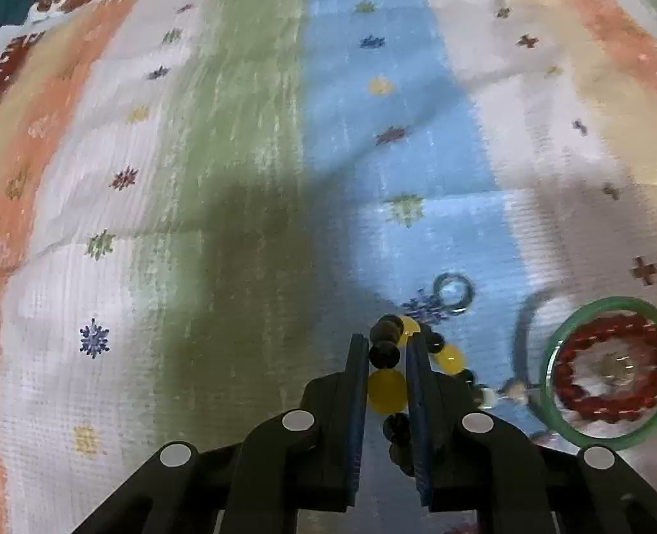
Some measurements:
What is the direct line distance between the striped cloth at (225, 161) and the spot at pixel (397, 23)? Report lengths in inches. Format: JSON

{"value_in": 7.9}

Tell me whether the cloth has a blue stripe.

Yes, it does.

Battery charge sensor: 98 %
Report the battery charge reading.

98 %

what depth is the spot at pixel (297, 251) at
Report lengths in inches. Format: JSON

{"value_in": 8.4}

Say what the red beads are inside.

A round object with a green rim.

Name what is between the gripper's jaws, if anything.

A string of black and yellow beads.

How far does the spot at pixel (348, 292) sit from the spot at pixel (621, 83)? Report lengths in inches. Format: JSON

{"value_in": 12.4}

